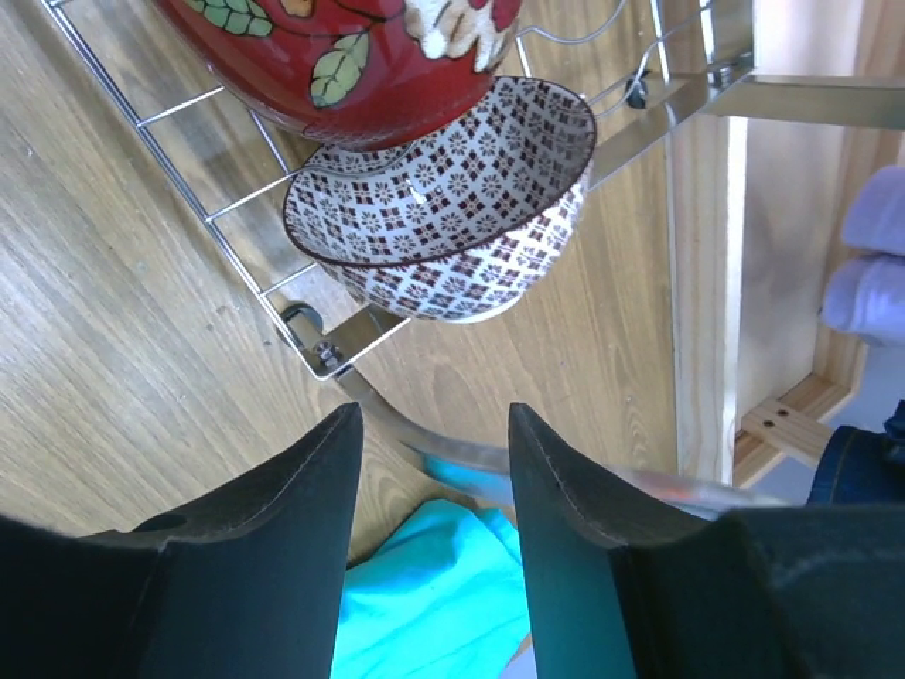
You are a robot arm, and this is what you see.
- Is the red-patterned bowl at x=354, y=74 on the gripper's right or left side?
- left
- how far till the fingertips are even with the red-patterned bowl at x=354, y=74
- approximately 6.0 cm
